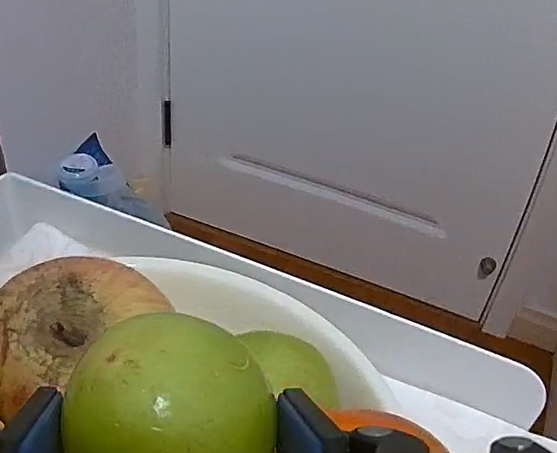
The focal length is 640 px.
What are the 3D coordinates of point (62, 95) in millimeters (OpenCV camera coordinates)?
(-371, -233, 1069)

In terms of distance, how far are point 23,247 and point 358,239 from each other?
1.093 m

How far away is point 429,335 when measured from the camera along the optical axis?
25.0cm

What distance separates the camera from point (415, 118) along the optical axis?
113.7 centimetres

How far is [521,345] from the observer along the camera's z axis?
4.312 ft

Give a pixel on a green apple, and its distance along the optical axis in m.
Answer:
(171, 436), 0.113 m

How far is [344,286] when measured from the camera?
54.90 inches

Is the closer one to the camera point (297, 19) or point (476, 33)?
point (476, 33)

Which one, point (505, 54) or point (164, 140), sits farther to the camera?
point (164, 140)

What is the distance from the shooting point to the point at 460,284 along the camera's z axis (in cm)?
131.1

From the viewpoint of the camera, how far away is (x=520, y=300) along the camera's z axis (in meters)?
1.266

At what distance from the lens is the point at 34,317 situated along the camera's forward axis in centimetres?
19.3

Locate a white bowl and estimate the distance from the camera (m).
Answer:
(296, 314), 0.251 m

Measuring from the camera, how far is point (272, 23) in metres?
1.130

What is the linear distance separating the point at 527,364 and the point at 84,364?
4.300 ft

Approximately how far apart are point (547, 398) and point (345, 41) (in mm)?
805

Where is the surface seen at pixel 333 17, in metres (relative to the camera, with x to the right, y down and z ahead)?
(0.103, -0.360, 1.084)

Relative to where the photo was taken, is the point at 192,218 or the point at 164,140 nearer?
the point at 164,140

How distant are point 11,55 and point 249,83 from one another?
18.56 inches
